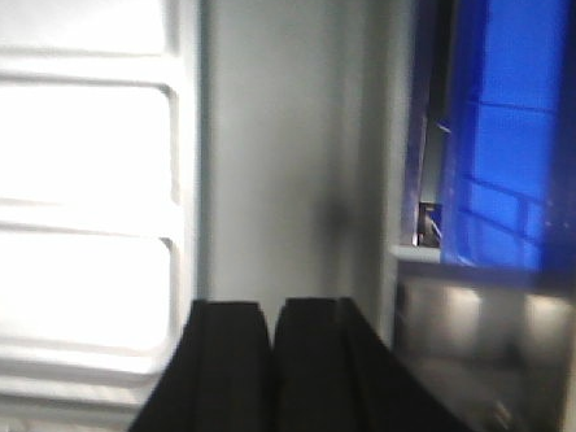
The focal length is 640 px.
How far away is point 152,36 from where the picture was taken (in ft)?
0.604

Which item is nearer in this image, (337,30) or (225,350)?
(225,350)

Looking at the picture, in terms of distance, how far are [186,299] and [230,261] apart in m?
0.018

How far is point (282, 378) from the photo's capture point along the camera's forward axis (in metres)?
0.093

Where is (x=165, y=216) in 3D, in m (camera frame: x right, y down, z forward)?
(-0.038, 0.000, 0.196)

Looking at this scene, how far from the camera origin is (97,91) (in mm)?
190

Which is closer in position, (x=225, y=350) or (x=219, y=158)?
(x=225, y=350)

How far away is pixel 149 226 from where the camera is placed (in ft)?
0.648

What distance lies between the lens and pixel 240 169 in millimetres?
198

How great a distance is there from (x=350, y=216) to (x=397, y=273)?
1.09 inches

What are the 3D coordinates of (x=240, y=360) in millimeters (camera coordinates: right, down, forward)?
(-7, 21, 95)

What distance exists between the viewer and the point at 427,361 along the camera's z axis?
178 mm

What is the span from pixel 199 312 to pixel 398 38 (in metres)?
0.108

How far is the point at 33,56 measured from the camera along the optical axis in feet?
0.616

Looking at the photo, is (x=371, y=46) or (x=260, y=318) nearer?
(x=260, y=318)

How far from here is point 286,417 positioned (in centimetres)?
8.4

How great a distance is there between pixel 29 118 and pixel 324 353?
0.448 feet

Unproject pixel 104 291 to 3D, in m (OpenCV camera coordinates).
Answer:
(-0.058, 0.024, 0.203)

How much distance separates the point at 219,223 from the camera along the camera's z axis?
0.202 metres

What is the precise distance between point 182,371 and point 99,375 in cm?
12.7

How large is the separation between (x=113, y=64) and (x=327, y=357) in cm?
12.5
